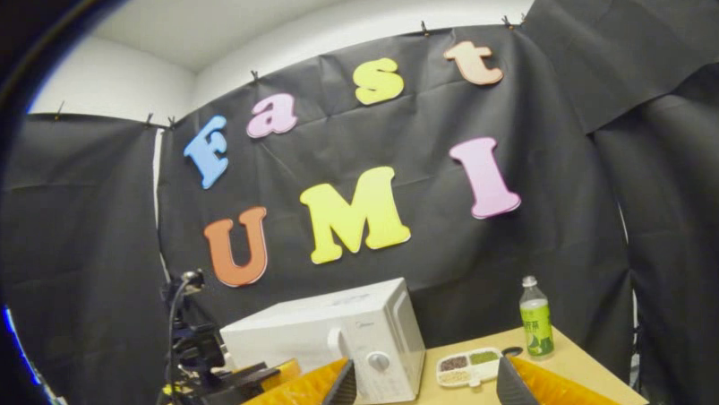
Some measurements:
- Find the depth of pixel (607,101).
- 59.3 cm
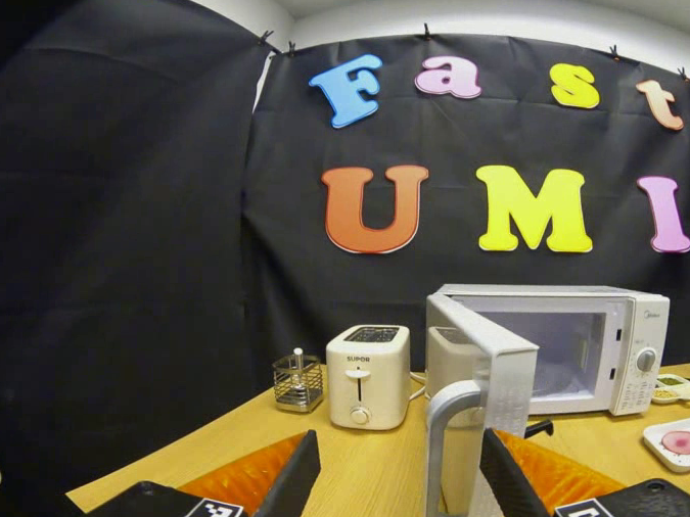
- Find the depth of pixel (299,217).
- 96.1 cm
